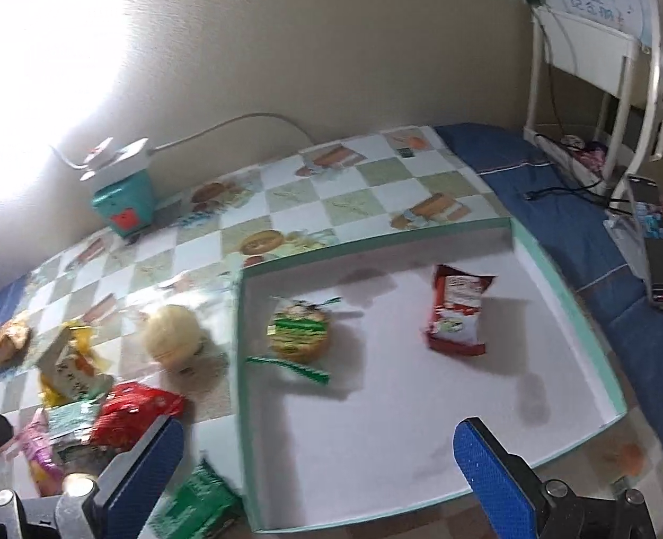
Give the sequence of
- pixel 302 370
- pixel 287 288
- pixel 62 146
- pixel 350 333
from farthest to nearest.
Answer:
pixel 62 146
pixel 287 288
pixel 350 333
pixel 302 370

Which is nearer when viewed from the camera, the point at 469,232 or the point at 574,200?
the point at 469,232

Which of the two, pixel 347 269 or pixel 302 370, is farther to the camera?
pixel 347 269

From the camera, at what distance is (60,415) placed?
0.684 feet

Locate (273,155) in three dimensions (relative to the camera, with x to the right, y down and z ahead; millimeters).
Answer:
(-91, -190, 507)

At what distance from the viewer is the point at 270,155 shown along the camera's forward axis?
506 mm

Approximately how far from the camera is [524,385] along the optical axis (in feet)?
0.715

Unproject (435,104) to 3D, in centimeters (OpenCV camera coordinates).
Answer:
(18.7, -30.3, 51.3)

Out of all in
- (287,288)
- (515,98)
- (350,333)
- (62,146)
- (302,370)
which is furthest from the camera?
(515,98)

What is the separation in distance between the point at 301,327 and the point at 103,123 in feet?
1.437

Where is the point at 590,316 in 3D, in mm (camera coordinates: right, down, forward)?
(263, 34, 251)

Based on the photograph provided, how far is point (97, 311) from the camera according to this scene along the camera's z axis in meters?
0.342

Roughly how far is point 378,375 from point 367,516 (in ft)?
0.356

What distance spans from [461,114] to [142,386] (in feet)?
2.107

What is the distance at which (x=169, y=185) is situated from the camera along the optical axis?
485 millimetres

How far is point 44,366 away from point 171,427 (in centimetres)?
29.4

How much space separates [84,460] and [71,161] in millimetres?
443

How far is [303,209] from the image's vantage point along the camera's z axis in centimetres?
40.3

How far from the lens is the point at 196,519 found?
158 millimetres

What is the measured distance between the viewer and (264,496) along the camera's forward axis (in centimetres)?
18.3

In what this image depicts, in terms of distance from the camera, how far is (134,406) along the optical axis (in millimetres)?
207
